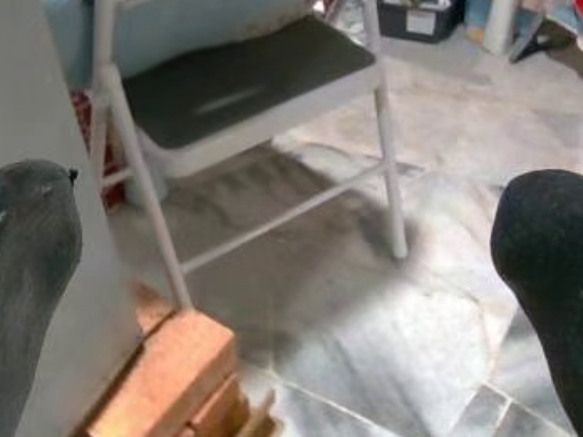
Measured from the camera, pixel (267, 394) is 38.8 inches away.
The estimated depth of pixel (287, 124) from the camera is 36.4 inches.
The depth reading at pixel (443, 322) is 44.1 inches.
